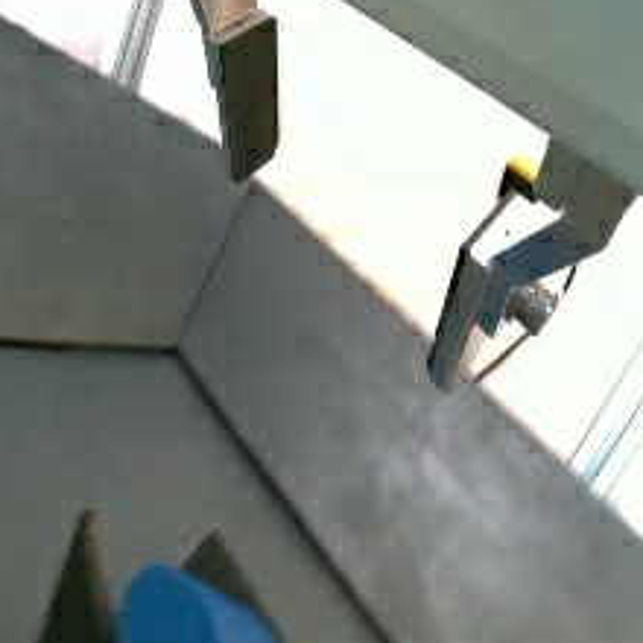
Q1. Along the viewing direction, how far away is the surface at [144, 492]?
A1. I'd say 0.330 m.

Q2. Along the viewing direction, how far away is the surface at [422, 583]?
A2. I'd say 0.368 m.

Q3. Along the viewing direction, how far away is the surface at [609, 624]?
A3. I'd say 0.352 m.

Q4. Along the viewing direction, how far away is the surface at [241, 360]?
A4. I'd say 0.480 m.

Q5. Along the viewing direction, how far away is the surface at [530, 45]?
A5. I'd say 0.065 m.

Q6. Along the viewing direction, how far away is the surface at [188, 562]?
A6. I'd say 0.278 m.

